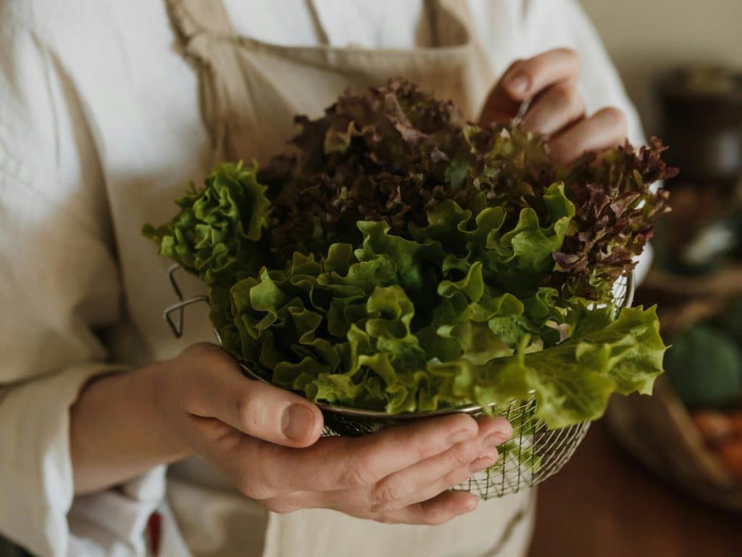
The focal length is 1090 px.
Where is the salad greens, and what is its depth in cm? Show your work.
Pixel: (426, 263)
Edges: (144, 229), (652, 311)
Apparent size = √((652 − 144)² + (311 − 229)²) = 515 px
Physical size ≈ 23.4 cm
Depth = focal length × physical size / apparent size = 1090 × 23.4 / 515 = 49.5 cm
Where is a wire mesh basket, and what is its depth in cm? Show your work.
Pixel: (517, 454)
Edges: (167, 323), (572, 450)
Apparent size = √((572 − 167)² + (450 − 323)²) = 424 px
Physical size ≈ 21.4 cm
Depth = focal length × physical size / apparent size = 1090 × 21.4 / 424 = 55.0 cm
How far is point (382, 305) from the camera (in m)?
0.461
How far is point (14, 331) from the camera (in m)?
0.620
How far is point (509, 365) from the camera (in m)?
0.446
